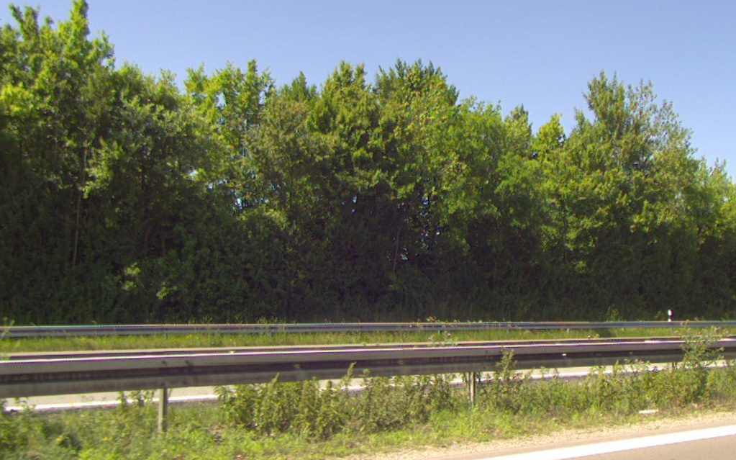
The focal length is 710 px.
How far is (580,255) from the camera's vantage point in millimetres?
42178

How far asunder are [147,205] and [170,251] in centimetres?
205

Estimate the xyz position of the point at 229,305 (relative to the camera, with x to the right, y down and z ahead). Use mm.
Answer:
(-6023, 3162, 30480)

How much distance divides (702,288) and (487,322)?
23473 millimetres

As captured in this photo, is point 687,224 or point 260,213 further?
point 687,224

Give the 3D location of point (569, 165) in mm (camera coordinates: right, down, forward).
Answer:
(12331, -3733, 44290)

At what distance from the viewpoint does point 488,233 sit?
38.6 meters

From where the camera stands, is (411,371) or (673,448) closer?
(673,448)

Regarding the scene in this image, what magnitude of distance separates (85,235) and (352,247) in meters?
11.9

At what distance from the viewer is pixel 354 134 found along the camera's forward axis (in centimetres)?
3267

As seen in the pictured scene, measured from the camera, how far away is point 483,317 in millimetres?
32142

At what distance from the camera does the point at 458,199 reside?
32753 millimetres

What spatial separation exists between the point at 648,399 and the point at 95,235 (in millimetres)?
23525

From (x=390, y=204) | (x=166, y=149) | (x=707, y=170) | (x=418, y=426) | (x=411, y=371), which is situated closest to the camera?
(x=418, y=426)

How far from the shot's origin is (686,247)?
4575 cm

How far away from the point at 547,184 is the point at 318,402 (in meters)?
36.7

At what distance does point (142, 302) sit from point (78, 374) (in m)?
23.2

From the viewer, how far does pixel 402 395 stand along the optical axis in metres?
7.95

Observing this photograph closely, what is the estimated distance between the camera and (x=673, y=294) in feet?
150

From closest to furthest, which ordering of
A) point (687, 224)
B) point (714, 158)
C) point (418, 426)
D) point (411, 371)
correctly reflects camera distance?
1. point (418, 426)
2. point (411, 371)
3. point (687, 224)
4. point (714, 158)

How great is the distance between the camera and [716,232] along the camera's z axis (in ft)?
152

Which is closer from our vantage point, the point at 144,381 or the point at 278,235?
the point at 144,381

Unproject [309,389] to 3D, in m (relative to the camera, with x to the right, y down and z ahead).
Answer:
(-0.60, 1.57, 7.12)
